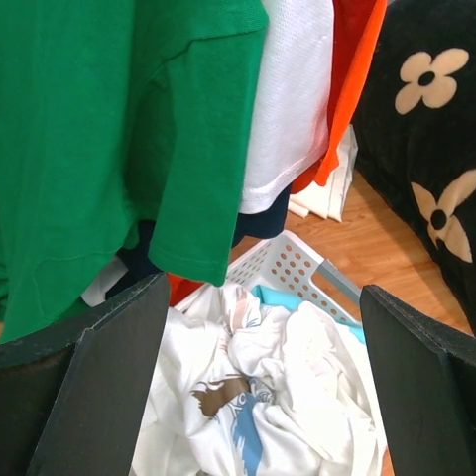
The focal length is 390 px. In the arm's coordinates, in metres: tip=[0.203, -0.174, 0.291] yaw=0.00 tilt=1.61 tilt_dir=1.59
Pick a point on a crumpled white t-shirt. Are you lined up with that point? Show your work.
Crumpled white t-shirt: at (271, 387)
Spot straight below the gripper: (185, 431)
Offset right in the picture ≈ 0.061 m
Offset up in the picture ≈ 0.036 m
Picture right, in the arm's axes = (cos(yaw), sin(yaw)) = (cos(0.00), sin(0.00)) = (1.000, 0.000)
Picture up, in the arm's axes = (-sin(yaw), cos(yaw)) = (0.000, 1.000)
Move = offset right × picture right + offset up × picture up = 0.061 × (1.000, 0.000) + 0.036 × (0.000, 1.000) = (0.061, 0.036) m
Goal = tip + move = (0.203, -0.174) + (0.061, 0.036) = (0.264, -0.138) m
Length of the move = √(0.061² + 0.036²) = 0.071 m
Lined up (within 0.02 m)? 0.071 ≥ 0.02, so no
